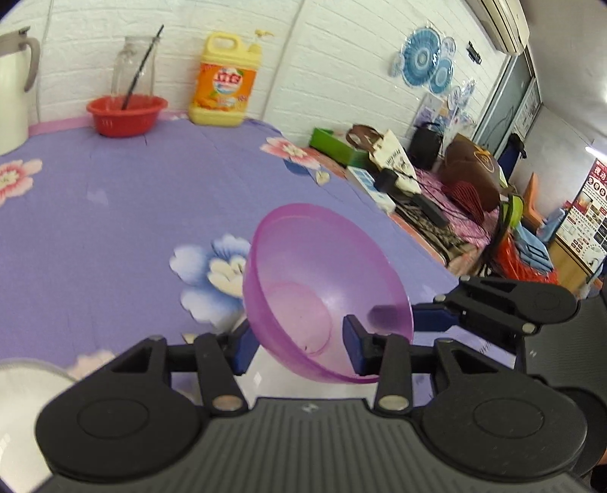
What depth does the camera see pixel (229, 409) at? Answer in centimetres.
5.7cm.

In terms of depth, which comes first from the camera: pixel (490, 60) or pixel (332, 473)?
Pixel (332, 473).

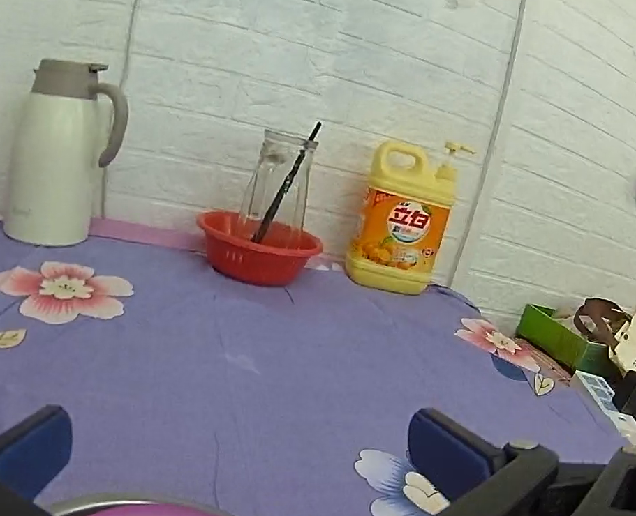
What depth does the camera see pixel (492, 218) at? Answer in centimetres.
99.3cm.

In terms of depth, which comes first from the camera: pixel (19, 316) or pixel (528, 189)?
Pixel (19, 316).

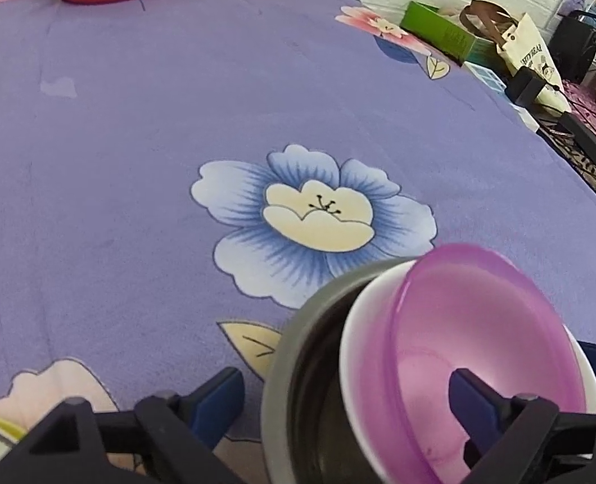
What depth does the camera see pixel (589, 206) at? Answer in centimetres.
33.6cm.

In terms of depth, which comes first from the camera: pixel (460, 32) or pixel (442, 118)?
Pixel (442, 118).

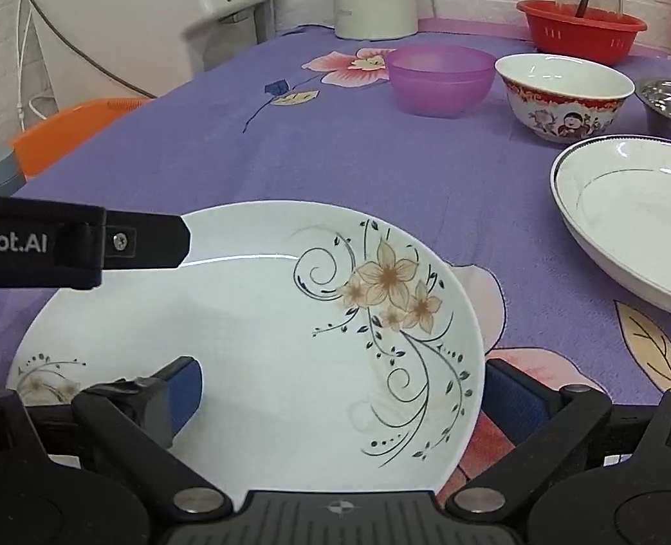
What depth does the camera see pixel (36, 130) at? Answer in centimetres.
68.6cm.

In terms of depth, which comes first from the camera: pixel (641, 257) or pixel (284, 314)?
Pixel (284, 314).

